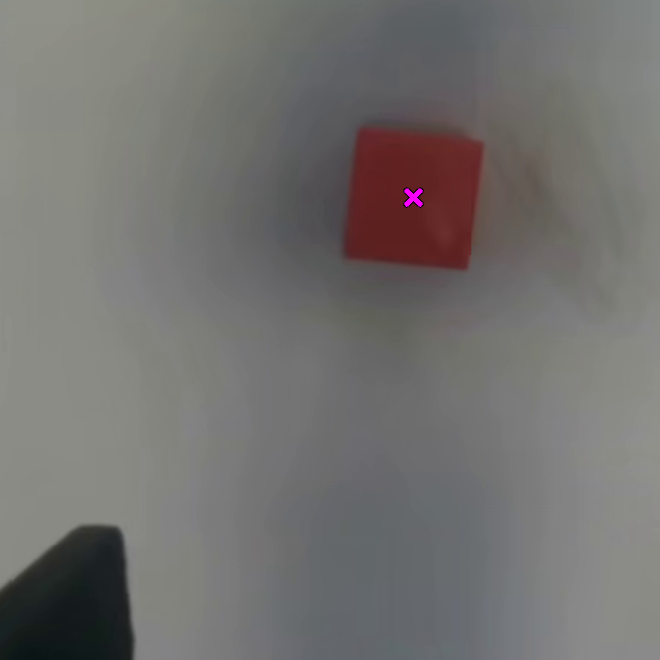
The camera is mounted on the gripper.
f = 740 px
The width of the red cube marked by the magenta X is 1.9 inches.
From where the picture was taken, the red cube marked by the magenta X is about 11.3 inches away.
